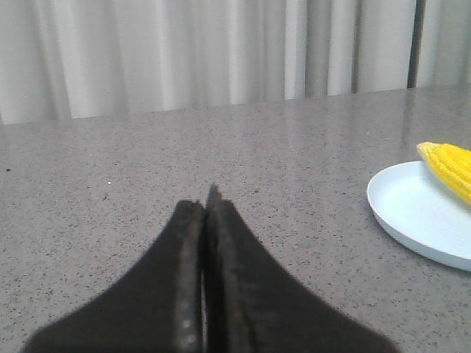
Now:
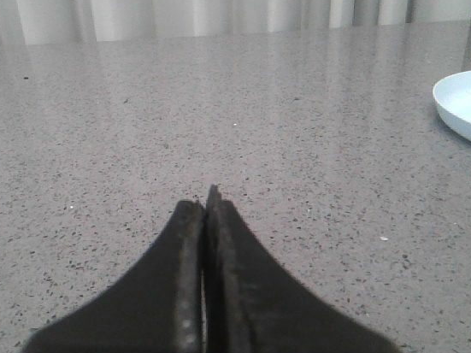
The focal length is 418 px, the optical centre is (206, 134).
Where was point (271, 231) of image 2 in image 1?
hidden
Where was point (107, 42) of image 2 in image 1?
[82, 119]
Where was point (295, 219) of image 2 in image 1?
hidden
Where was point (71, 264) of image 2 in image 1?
out of view
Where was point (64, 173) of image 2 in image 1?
[57, 288]
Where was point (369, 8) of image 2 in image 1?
[319, 78]
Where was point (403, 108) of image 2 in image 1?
[346, 198]
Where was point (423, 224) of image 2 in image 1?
hidden
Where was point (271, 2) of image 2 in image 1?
[232, 77]
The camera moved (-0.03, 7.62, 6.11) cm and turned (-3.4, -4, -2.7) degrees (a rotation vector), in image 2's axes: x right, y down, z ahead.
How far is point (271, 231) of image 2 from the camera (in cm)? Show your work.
Match in image 1: hidden, so can't triangulate
Depth by eye ≈ 24.2 cm
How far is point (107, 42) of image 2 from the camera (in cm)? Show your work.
Match in image 1: (82, 119)
Lens distortion: small
Corrected for the turn = (82, 119) rotated by (3.4, 4, 2.7) degrees = (114, 89)
Disparity in y = 89 − 42 = 47 px
Pixels from centre = 89 − 134 = -45 px
Depth = (focal length × move down − pixels from centre × move ahead) ÷ disparity = (418 × 7.62 − (-45) × 6.11) ÷ 47 = (3185.16 − (-274.95)) ÷ 47 = 3460.11 ÷ 47 = 73.6 cm
